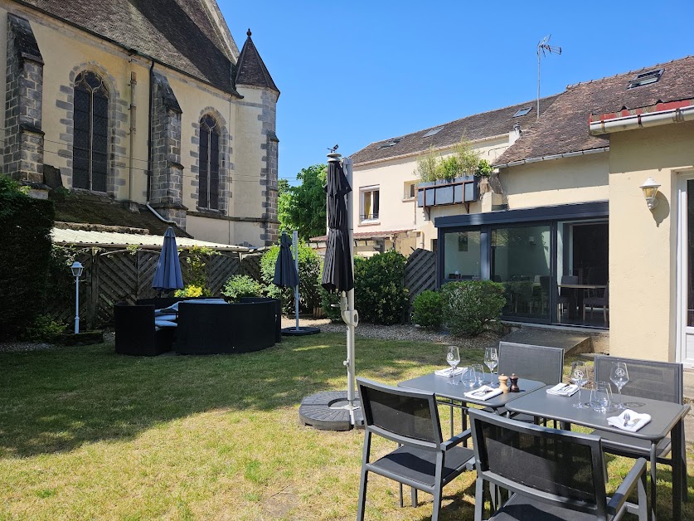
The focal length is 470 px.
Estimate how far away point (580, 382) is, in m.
3.415
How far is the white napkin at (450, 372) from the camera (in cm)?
400.4
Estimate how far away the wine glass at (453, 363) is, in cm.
393.2
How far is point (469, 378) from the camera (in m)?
3.812
